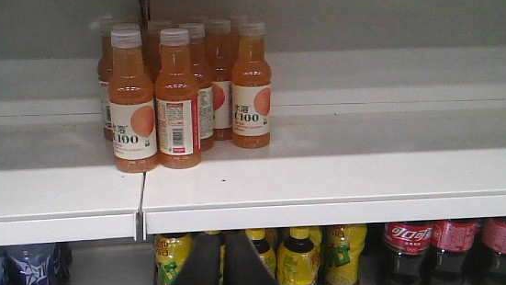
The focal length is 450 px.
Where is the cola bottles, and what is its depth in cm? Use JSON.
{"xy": [408, 256], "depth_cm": 80.0}
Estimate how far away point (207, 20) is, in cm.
72.1
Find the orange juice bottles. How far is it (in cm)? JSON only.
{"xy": [177, 100], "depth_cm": 62.8}
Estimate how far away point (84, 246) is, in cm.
97.2
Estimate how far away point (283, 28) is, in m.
0.830
